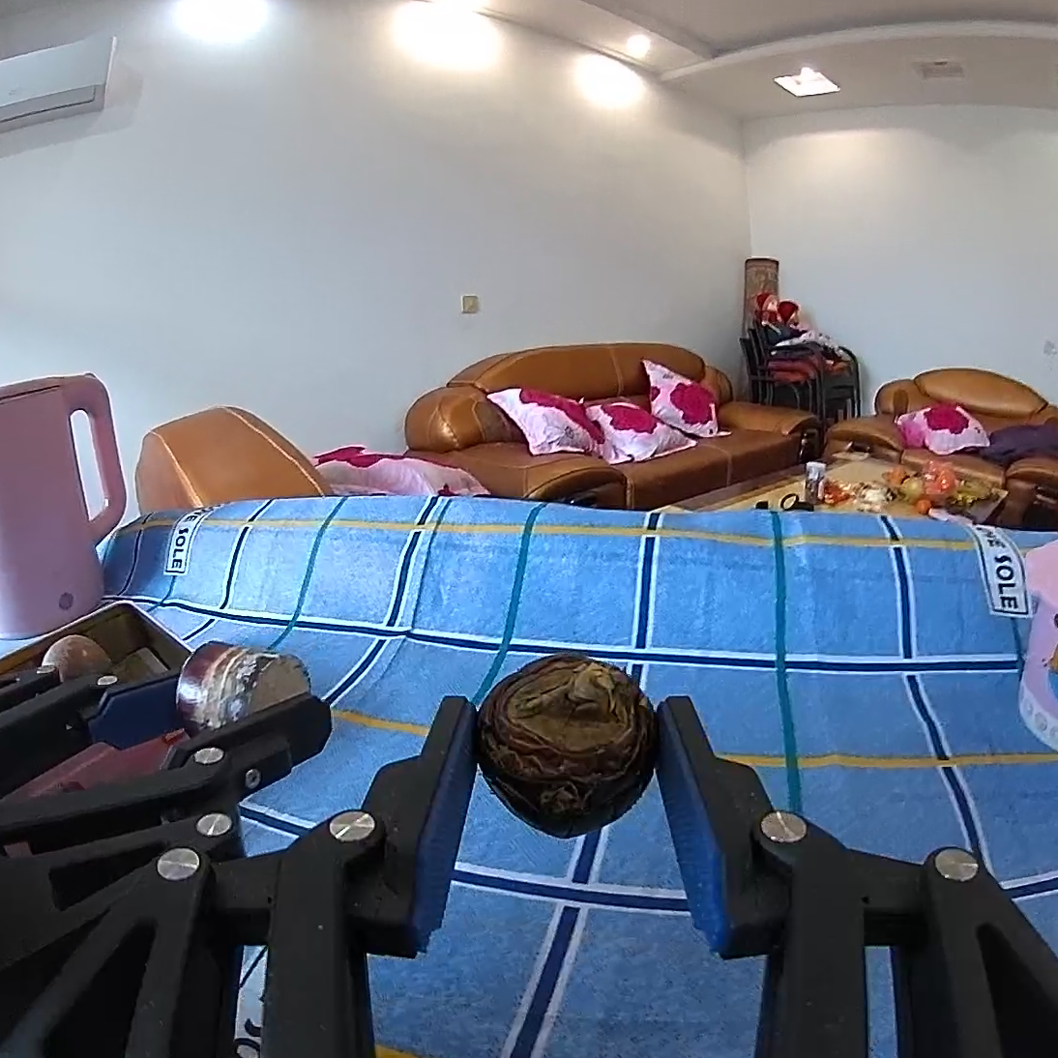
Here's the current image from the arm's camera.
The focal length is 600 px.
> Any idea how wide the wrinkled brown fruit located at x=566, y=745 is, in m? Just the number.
0.04
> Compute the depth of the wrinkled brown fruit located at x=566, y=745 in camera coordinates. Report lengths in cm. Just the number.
11
